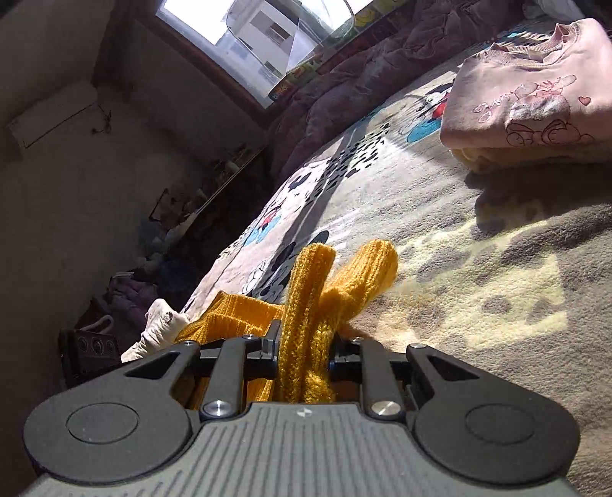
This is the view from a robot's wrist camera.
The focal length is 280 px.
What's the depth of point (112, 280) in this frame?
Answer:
~112.9 centimetres
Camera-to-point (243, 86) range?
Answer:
~160.0 centimetres
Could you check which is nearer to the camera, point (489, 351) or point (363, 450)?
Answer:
point (363, 450)
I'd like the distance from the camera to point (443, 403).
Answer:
~5.4 centimetres
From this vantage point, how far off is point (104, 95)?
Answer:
~172.0 centimetres
